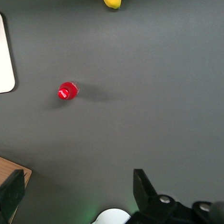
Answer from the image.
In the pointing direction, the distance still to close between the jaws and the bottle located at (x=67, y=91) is 325 millimeters.
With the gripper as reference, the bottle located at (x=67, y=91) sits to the left.
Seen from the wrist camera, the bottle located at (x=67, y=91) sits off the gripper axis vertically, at 57 millimeters up.
